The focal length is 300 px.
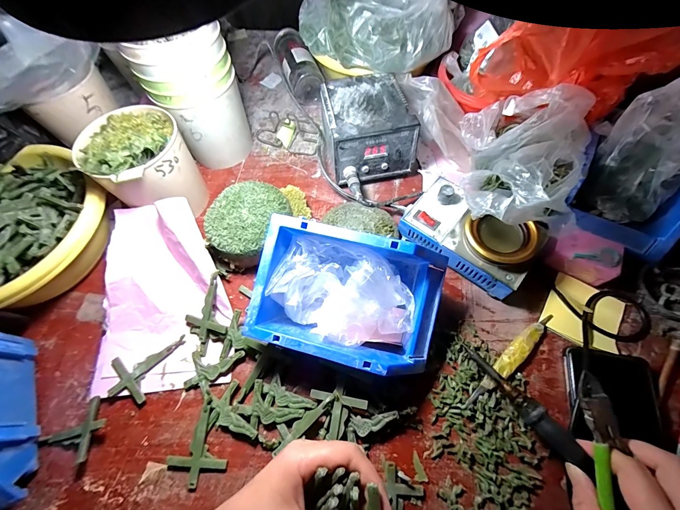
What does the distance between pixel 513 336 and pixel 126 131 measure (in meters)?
0.502

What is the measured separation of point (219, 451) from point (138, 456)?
0.273ft

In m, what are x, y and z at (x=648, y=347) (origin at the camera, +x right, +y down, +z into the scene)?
(0.341, 0.102, 0.333)

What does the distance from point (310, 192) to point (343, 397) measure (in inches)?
11.29

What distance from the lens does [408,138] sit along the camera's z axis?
396 mm

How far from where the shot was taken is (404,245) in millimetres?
277

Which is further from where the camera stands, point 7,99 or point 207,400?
point 7,99

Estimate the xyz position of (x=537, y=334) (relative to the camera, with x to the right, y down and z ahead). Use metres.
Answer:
(0.221, 0.089, 0.337)

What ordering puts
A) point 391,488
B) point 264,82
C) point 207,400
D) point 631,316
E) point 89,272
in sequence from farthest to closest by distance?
1. point 264,82
2. point 89,272
3. point 631,316
4. point 207,400
5. point 391,488

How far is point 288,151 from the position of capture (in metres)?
0.496

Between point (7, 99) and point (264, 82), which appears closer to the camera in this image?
point (7, 99)

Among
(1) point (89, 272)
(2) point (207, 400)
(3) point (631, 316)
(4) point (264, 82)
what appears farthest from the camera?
(4) point (264, 82)

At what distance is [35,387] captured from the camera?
0.340 m

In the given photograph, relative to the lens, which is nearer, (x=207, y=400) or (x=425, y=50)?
(x=207, y=400)

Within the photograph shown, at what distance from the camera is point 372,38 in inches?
16.16

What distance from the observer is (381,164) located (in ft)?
1.400

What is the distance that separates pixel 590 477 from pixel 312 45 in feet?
1.998

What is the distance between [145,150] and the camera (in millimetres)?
338

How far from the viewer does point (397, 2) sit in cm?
40.5

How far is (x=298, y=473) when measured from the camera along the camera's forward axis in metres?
0.211

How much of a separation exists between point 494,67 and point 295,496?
1.847ft

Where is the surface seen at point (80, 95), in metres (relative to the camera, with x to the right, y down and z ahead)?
(-0.352, -0.217, 0.410)

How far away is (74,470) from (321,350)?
0.279 m
